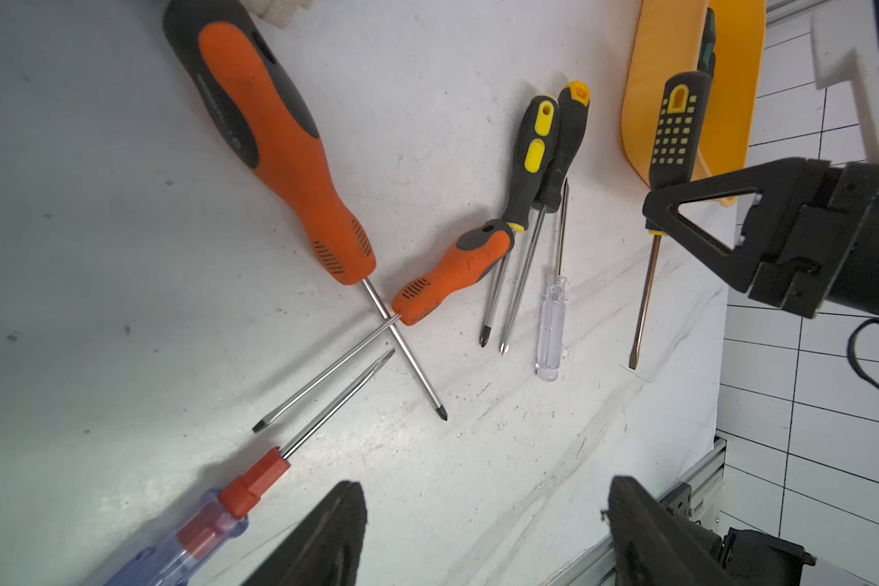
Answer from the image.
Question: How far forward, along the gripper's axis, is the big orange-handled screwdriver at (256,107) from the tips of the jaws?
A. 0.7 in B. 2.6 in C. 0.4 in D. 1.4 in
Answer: B

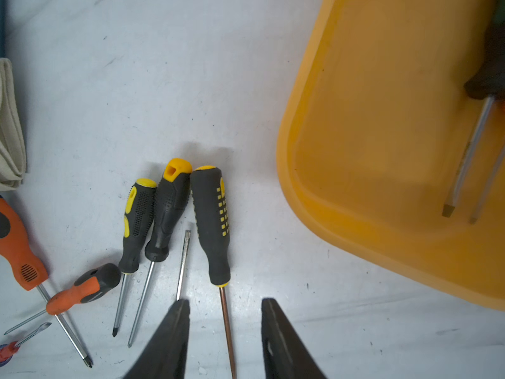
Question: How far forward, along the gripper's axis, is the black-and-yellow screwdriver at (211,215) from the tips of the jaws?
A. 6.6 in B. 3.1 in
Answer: B

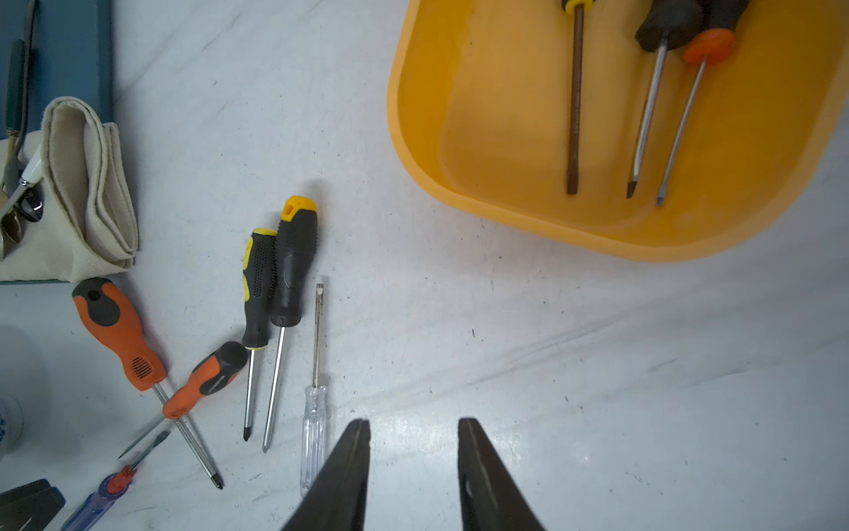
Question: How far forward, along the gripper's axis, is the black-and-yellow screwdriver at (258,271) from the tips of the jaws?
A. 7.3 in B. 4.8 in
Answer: B

